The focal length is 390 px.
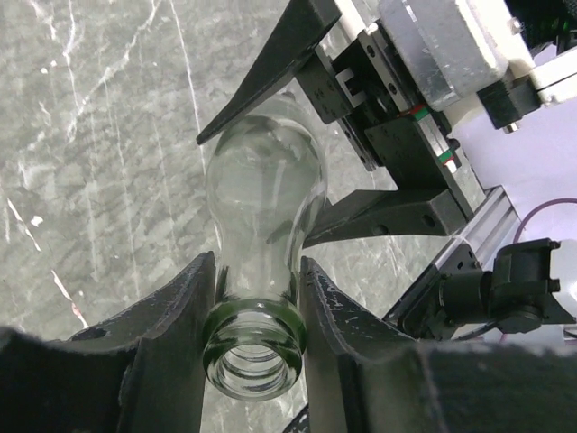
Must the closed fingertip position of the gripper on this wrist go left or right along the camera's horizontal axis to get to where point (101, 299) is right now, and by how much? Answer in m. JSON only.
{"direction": "left", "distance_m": 0.128}

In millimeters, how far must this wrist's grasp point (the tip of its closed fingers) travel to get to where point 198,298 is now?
45

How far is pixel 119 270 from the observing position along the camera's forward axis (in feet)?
0.969

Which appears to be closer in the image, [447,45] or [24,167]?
[447,45]

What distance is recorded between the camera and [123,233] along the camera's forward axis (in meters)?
0.304

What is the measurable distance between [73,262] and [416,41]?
267 mm

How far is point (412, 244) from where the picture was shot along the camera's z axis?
1.678 ft

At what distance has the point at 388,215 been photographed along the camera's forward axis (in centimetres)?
20.8

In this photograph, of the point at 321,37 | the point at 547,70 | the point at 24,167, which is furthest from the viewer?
the point at 24,167

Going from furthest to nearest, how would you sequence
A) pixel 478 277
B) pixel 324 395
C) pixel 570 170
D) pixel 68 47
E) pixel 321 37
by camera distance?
pixel 570 170, pixel 478 277, pixel 68 47, pixel 321 37, pixel 324 395

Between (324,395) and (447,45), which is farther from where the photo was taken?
(447,45)

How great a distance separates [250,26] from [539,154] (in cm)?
50.2

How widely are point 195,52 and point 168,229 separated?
0.609 ft

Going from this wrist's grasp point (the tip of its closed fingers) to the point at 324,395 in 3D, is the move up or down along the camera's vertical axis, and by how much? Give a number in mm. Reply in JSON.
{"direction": "down", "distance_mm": 18}

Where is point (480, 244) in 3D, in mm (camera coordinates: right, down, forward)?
(295, 43, 606)

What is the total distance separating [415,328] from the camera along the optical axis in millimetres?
462

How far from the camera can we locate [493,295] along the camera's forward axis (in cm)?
42.4

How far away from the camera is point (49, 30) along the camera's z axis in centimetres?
30.9

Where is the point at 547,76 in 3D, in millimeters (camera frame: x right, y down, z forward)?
(79, -43, 120)

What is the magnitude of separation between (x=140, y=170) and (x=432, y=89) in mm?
260

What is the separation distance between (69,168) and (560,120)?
2.172 ft

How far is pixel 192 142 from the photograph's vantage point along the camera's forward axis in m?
0.361

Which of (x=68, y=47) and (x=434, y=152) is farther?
(x=68, y=47)

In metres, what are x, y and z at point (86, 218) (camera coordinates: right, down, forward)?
(-0.155, 0.002, 0.291)

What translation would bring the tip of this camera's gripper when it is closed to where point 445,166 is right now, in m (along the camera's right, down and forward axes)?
(0.083, -0.042, 0.033)

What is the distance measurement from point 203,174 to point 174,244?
73mm

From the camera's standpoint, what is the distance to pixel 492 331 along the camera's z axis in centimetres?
47.5
